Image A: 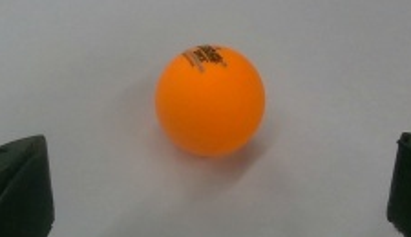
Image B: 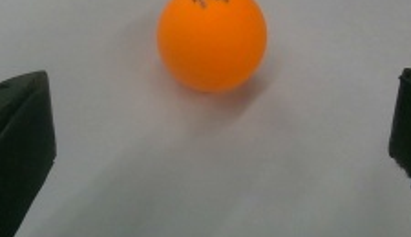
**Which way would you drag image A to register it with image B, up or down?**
up

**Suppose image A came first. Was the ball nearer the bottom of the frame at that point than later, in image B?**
yes

